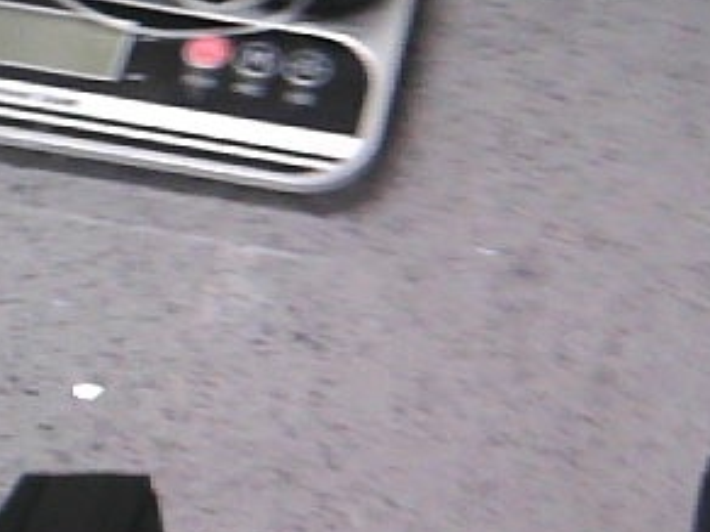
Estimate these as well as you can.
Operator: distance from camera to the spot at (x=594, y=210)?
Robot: approximately 335mm
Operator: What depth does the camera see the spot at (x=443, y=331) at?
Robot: approximately 319mm
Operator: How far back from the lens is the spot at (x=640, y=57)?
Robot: approximately 361mm
